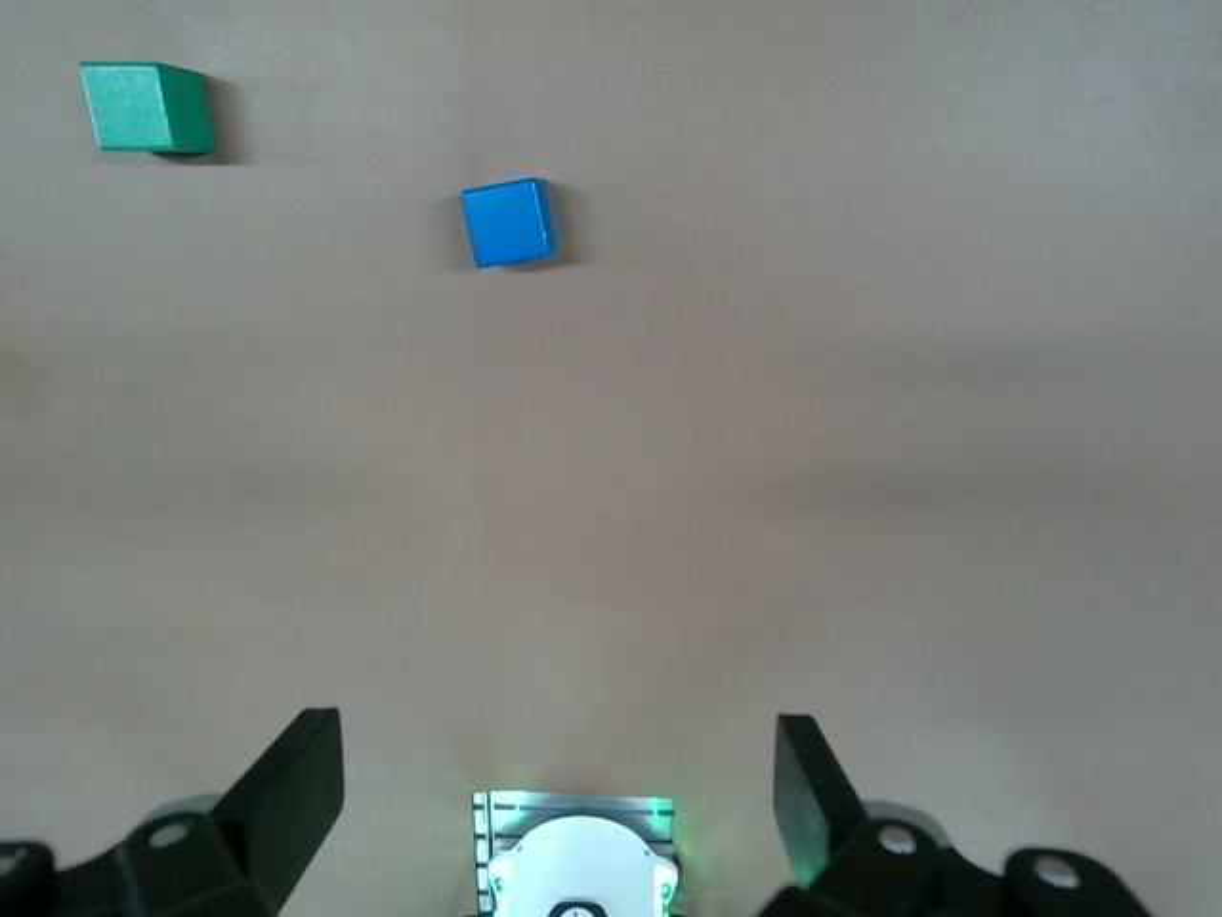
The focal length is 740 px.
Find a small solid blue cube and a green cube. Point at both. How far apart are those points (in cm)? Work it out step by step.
Small solid blue cube: pixel (506, 214), depth ≈ 47.4 cm
Green cube: pixel (146, 106), depth ≈ 45.2 cm
Offset in the image plane ≈ 22.9 cm
Depth offset = 47.4 - 45.2 = 2.2 cm
Total distance = sqrt(offset in the image plane^2 + depth offset^2) = sqrt(22.9^2 + 2.2^2) = 23.0 cm
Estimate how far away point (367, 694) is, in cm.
66.6
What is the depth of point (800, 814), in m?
0.130
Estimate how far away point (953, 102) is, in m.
0.485
